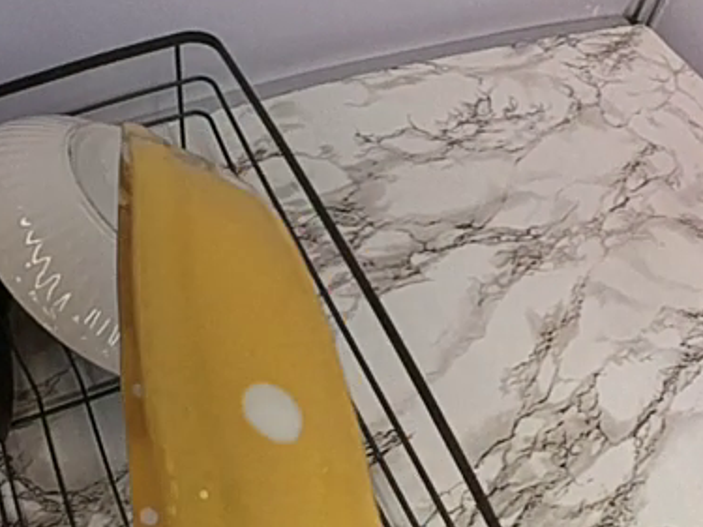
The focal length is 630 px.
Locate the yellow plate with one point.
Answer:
(242,509)

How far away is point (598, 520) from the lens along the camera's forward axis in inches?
14.63

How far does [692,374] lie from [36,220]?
461 millimetres

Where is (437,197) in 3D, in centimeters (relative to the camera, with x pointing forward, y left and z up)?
(50.7, -7.0, 5.3)

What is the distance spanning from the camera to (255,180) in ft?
1.62

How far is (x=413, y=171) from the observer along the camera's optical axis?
0.52 metres

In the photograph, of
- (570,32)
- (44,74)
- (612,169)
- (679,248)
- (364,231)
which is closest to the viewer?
(44,74)

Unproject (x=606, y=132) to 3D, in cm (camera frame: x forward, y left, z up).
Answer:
(58.6, -25.3, 13.0)

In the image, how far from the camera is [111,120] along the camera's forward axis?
1.687 feet

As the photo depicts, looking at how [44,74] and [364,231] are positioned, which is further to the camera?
[364,231]

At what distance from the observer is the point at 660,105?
629 mm

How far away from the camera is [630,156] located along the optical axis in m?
0.57

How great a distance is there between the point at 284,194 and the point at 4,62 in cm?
24.9

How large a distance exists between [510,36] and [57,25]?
1.532 feet

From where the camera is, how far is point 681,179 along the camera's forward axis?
565mm

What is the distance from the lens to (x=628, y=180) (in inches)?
21.69

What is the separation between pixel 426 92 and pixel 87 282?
0.40m

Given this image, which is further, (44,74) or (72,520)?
(44,74)
